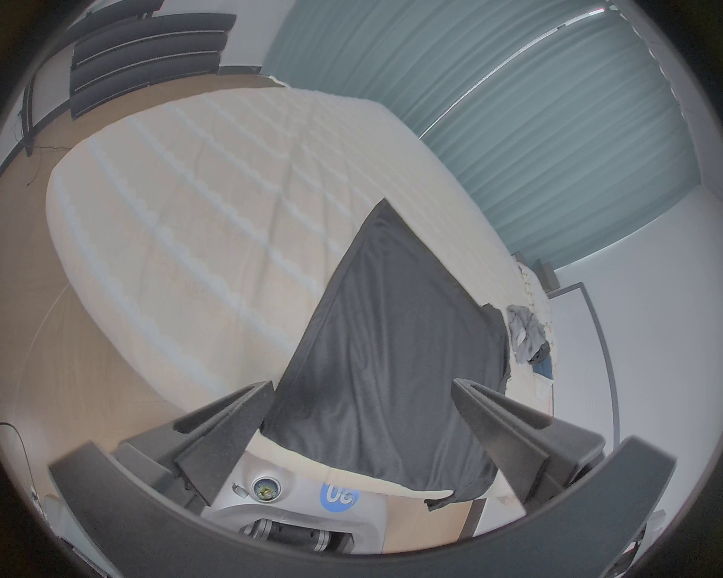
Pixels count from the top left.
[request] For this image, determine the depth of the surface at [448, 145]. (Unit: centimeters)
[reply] Close to 117.0 cm.
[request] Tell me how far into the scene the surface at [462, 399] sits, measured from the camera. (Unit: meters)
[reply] Close to 0.079 m.
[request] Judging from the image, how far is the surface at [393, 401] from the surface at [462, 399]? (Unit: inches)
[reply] Somewhere around 7.4 in.
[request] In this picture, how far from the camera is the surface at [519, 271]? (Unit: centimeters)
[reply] 127.2 cm.
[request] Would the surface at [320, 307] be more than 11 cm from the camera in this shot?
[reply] yes
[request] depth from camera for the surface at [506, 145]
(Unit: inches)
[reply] 39.0 in from the camera.
